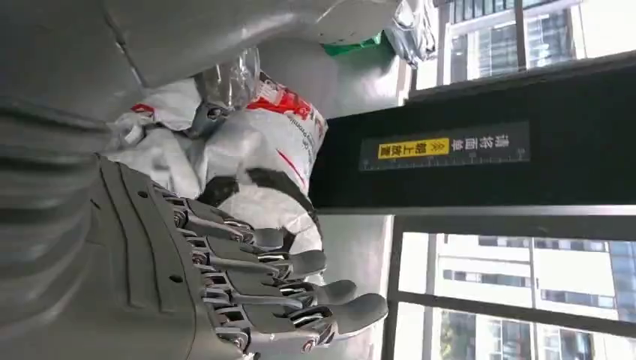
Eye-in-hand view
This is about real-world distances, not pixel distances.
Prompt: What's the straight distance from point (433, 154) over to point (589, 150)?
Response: ~5.3 inches.

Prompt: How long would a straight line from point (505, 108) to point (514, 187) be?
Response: ~3.3 inches.

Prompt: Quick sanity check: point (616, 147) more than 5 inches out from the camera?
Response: Yes.

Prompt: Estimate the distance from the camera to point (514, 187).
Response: ~12.3 inches.

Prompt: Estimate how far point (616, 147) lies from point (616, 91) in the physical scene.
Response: ~2.1 inches.

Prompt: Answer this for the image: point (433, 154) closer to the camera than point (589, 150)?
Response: No.

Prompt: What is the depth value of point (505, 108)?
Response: ~13.0 inches.

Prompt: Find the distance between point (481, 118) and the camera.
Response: ~13.4 inches.

